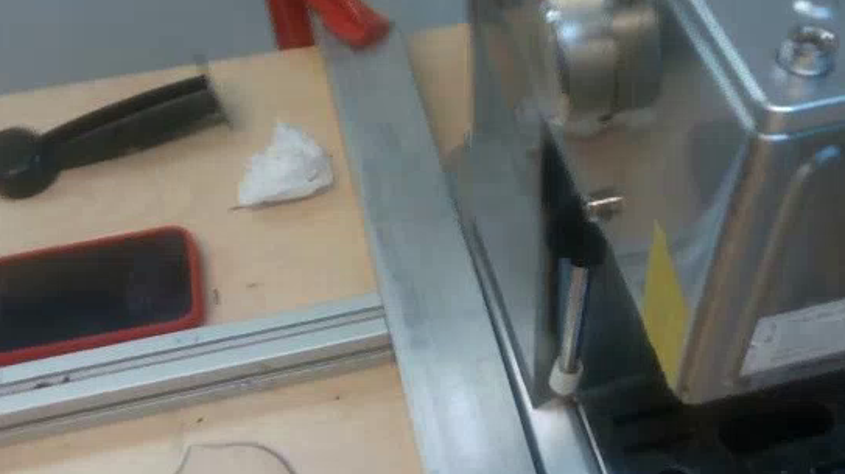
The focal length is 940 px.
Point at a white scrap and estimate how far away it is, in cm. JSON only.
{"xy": [293, 168], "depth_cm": 58.9}
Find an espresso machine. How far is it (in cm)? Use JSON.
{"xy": [716, 174], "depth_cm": 19.2}
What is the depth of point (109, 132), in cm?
61.5
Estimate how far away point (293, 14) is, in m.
0.66
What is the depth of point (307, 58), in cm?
67.9
